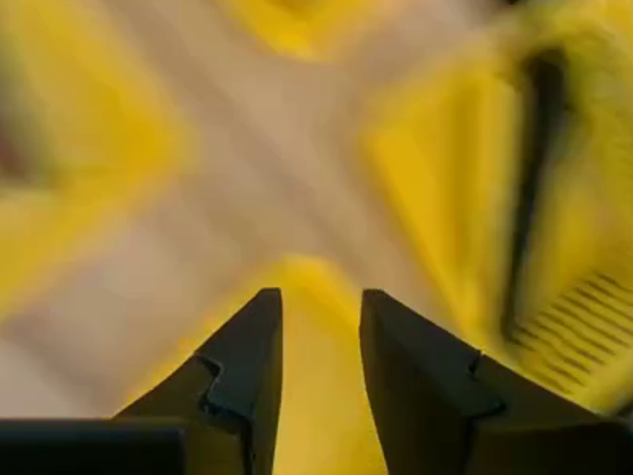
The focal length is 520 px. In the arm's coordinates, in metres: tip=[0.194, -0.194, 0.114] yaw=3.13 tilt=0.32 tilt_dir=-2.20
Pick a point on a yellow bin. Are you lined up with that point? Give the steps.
Yellow bin: at (628, 288)
Spot straight below the gripper: (250, 234)
Offset right in the image ≈ 0.180 m
Offset up in the image ≈ -0.028 m
Image right, in the arm's axes = (cos(yaw), sin(yaw)) = (cos(3.13), sin(3.13)) = (-1.000, 0.012)
Image up, in the arm's axes = (-sin(yaw), cos(yaw)) = (-0.012, -1.000)
Move = offset right × image right + offset up × image up = 0.180 × (-1.000, 0.012) + (-0.028) × (-0.012, -1.000) = (-0.180, 0.030) m
Goal = tip + move = (0.194, -0.194) + (-0.180, 0.030) = (0.014, -0.164) m
Distance to move = √((-0.180)² + 0.030²) = 0.182 m
Lined up (within 0.02 m)? 0.182 ≥ 0.02, so no
